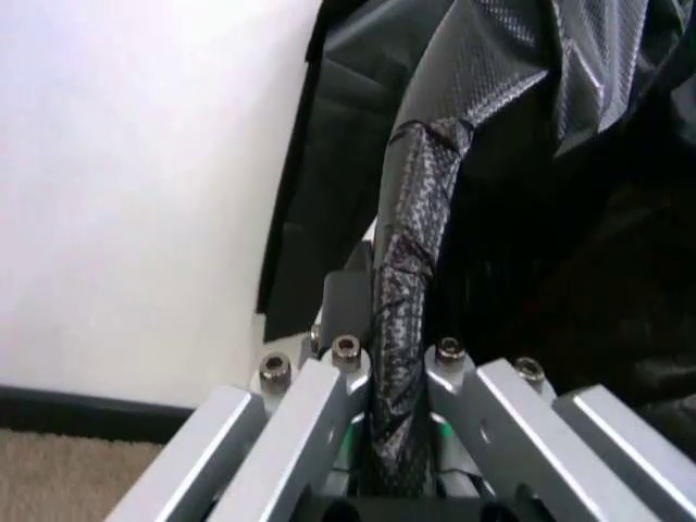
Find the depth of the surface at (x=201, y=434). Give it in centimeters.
Roughly 7.1 cm.
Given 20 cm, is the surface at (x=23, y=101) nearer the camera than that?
Nope.
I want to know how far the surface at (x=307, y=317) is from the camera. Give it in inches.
Roughly 16.3 in.
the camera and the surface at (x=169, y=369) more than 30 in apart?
Nope.
